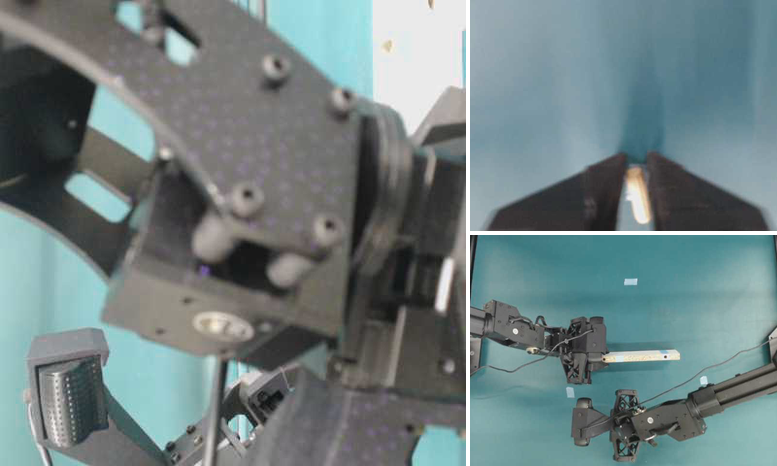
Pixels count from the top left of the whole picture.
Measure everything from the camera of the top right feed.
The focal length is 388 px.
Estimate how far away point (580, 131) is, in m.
0.17
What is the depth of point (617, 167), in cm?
13.1
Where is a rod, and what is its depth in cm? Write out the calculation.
Position in the image: (638, 194)
Endpoints: (632, 166), (641, 224)
Size in pixels = sqrt((641 - 632)^2 + (224 - 166)^2) = 59 px
True size ≈ 2.8 cm
Distance = focal length * true size / size in pixels = 388 * 2.8 / 59 = 18.4 cm
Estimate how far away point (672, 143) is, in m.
0.17
